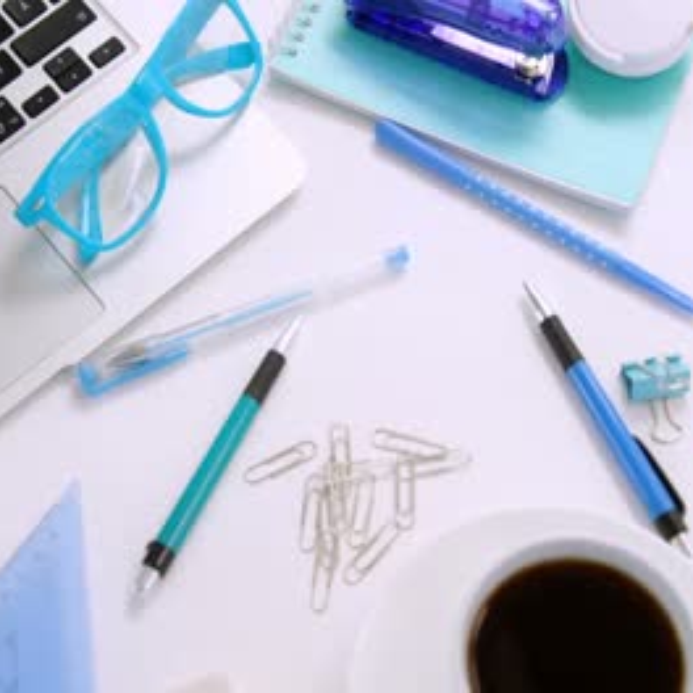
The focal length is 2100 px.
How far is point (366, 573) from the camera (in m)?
0.878
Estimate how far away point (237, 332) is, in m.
0.913
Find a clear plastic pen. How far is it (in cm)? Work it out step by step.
Location: (224, 324)
Edge pixels: (80, 381), (408, 255)
Apparent size = √((408 − 80)² + (381 − 255)²) = 351 px
True size ≈ 15.1 cm
Depth = focal length × true size / apparent size = 2100 × 15.1 / 351 = 90.3 cm
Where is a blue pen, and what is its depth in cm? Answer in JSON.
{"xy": [528, 213], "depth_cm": 92.3}
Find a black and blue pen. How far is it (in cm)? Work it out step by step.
Location: (615, 431)
Edge pixels: (526, 284), (689, 552)
Apparent size = √((689 − 526)² + (552 − 284)²) = 314 px
True size ≈ 13.1 cm
Depth = focal length × true size / apparent size = 2100 × 13.1 / 314 = 87.6 cm
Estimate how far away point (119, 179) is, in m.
0.923
